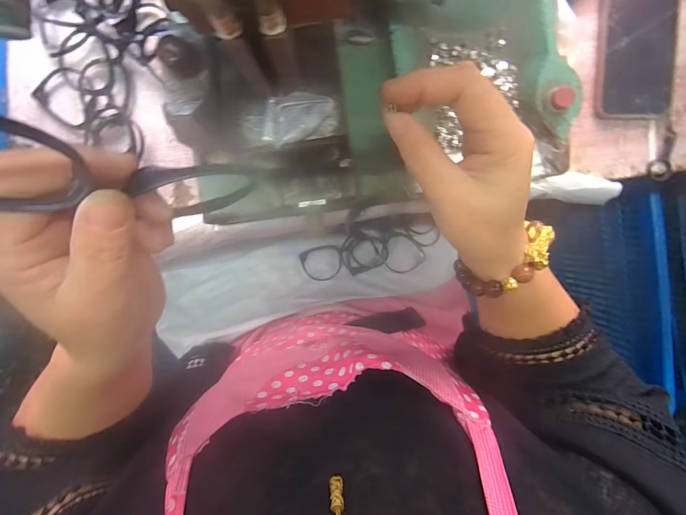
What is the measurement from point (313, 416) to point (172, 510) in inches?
3.84

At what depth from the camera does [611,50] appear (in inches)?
15.44

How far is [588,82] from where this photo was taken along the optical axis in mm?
404

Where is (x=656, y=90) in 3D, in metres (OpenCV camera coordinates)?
(0.334, -0.177, 0.392)

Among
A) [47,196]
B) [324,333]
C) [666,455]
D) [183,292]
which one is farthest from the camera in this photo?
[183,292]

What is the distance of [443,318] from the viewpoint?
51.6 cm

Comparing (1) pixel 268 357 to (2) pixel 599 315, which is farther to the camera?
(2) pixel 599 315

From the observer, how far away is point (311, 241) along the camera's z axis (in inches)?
23.83

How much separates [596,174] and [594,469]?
1.026 feet

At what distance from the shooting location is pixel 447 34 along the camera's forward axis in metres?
0.35

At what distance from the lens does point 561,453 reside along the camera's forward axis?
0.24 meters

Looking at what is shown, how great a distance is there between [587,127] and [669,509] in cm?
35.9

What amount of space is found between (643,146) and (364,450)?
17.15 inches

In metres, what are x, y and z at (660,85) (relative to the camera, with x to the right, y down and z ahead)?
(0.337, -0.183, 0.391)

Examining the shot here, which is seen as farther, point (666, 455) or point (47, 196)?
point (666, 455)

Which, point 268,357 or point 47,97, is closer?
point 268,357

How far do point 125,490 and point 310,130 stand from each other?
0.848 ft

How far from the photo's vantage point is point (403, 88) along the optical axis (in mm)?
197

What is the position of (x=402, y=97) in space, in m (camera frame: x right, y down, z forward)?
(0.032, -0.087, 0.200)

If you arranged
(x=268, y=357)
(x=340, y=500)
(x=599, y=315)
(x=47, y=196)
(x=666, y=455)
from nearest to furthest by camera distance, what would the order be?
(x=47, y=196) < (x=340, y=500) < (x=666, y=455) < (x=268, y=357) < (x=599, y=315)

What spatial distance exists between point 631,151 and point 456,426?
37.1 centimetres

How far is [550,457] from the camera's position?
236mm

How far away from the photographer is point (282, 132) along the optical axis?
230 mm
